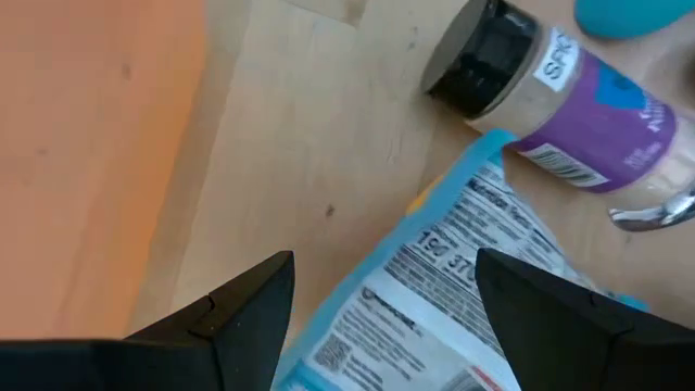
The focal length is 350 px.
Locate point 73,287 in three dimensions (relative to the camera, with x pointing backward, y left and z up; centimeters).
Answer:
(-14.2, 11.3, -3.6)

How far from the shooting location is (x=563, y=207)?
18.1 cm

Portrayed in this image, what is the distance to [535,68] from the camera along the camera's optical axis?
12.3 cm

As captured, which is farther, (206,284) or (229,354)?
(206,284)

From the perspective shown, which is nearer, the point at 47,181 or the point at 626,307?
the point at 626,307

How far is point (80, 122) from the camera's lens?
13.9 cm

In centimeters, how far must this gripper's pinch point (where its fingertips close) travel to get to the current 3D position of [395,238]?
1.5

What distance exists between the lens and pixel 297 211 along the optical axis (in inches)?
6.18

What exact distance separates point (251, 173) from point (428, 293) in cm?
8.8

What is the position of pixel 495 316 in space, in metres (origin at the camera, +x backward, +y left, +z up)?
(-0.095, -0.039, -0.032)

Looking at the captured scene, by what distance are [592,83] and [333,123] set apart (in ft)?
0.329

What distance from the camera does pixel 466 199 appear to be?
11.9cm

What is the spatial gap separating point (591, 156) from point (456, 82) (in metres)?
0.061

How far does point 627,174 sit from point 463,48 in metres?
0.083

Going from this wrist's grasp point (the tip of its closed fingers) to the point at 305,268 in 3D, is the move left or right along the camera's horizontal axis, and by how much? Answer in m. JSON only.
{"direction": "left", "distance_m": 0.030}

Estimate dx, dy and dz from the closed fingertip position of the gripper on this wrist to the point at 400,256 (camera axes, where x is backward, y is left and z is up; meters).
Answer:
(-0.010, -0.007, 0.000)

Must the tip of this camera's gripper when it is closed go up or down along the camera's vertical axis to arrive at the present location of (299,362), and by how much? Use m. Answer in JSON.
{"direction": "down", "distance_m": 0.036}

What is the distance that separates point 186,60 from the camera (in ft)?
0.476

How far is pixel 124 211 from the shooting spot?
0.472ft

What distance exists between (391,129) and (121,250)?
0.127 metres

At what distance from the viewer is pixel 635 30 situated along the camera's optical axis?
0.562 ft

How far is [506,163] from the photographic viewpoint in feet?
0.569

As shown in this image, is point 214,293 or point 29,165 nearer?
point 214,293

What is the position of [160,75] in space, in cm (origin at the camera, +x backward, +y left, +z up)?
(-14.3, 7.8, 5.1)

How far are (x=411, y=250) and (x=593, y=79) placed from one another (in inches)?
3.58

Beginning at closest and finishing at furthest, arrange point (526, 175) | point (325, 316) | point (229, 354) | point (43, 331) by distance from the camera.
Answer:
point (229, 354) → point (325, 316) → point (43, 331) → point (526, 175)

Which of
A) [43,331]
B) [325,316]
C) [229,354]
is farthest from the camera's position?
[43,331]
